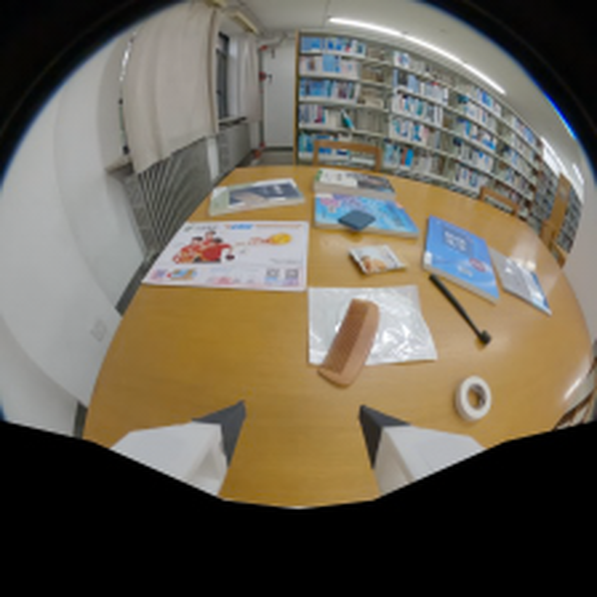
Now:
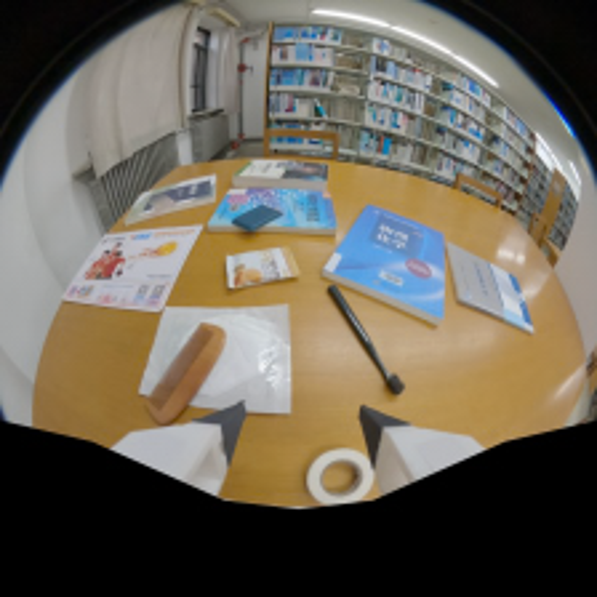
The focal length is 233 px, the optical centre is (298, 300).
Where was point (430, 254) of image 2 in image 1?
[481, 255]
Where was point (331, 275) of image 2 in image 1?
[429, 267]
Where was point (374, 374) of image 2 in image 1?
[470, 332]
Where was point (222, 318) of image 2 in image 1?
[367, 295]
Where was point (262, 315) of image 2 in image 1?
[398, 293]
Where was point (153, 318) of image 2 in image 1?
[299, 296]
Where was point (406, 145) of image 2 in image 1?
[426, 156]
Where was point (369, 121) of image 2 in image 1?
[393, 133]
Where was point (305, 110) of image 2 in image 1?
[333, 121]
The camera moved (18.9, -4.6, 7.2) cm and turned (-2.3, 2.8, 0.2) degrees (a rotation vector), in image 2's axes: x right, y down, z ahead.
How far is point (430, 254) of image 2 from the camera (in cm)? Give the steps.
In image 1: (481, 255)
Lens distortion: too large to triangulate
Depth ≈ 39.6 cm
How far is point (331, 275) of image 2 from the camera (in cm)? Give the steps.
In image 1: (429, 267)
Lens distortion: too large to triangulate
Depth ≈ 34.2 cm
